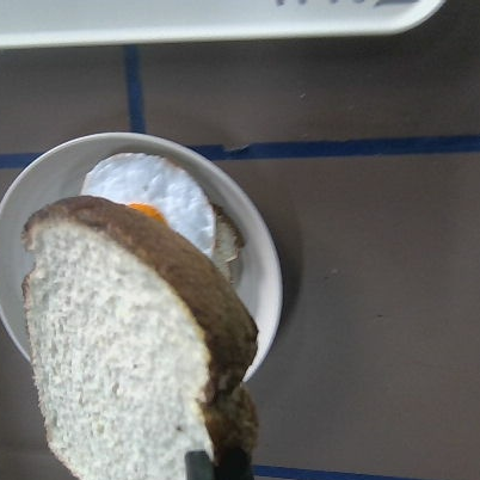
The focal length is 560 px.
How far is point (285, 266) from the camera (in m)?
0.36
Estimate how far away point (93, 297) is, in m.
0.17
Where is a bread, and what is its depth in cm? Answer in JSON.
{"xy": [142, 334], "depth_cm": 15.2}
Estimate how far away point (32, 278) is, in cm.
18.8
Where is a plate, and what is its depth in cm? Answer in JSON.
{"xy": [51, 178], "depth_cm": 36.0}
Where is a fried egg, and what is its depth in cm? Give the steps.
Pixel: (145, 182)
Endpoints: (97, 163), (215, 221)
Size in pixels = sqrt((215 - 97)^2 + (221 - 163)^2) = 131 px
True size ≈ 8.1 cm
Depth = focal length * true size / size in pixels = 560 * 8.1 / 131 = 34.6 cm
